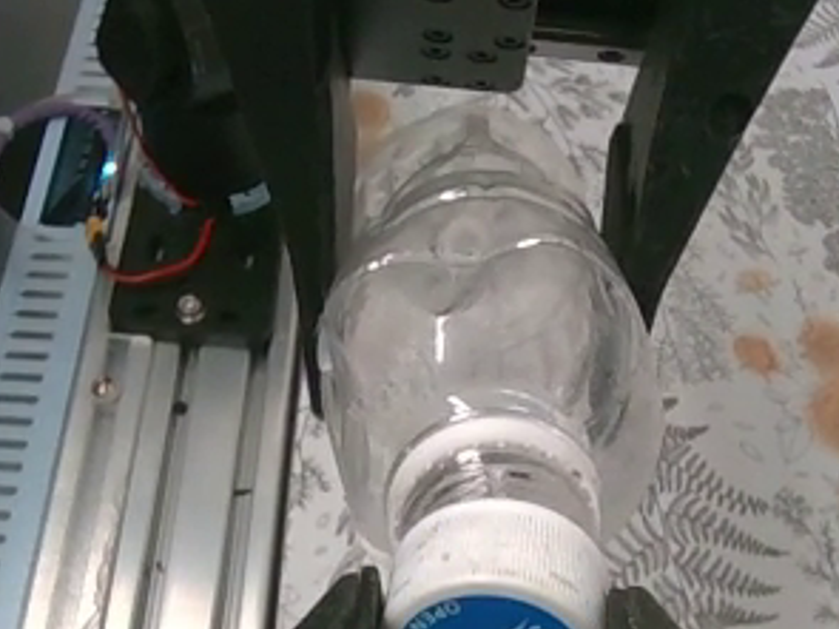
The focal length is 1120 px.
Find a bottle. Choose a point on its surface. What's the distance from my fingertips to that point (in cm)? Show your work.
Where the fingertips would meet: at (498, 609), depth: about 14.9 cm
Bottle: at (490, 371), depth: about 17.5 cm
Ahead = object depth - fingertip depth = 17.5 - 14.9 = 2.6 cm
Right of the fingertips: about -0.2 cm
Down from the fingertips: about -3.4 cm
Total distance = sqrt(ahead^2 + right^2 + down^2) = sqrt(2.6^2 + (-0.2)^2 + (-3.4)^2) = 4.3 cm
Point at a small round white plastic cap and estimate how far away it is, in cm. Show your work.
Location: (496, 604)
Edges: (386, 617), (602, 624)
Size in pixels = sqrt((602 - 386)^2 + (624 - 617)^2) = 216 px
Real size: about 2.6 cm
Depth = focal length * real size / size in pixels = 1120 * 2.6 / 216 = 13.5 cm
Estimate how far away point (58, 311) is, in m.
0.490
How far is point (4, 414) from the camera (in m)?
0.461
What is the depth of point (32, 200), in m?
0.520
